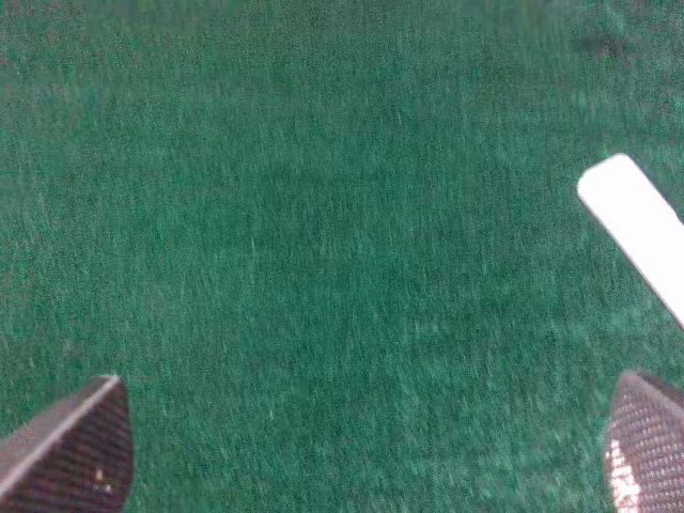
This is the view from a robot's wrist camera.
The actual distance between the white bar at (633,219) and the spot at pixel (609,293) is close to 5 cm.
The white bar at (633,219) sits 39 cm from the camera.
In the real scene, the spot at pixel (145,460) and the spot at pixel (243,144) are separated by 20 cm, point to point.
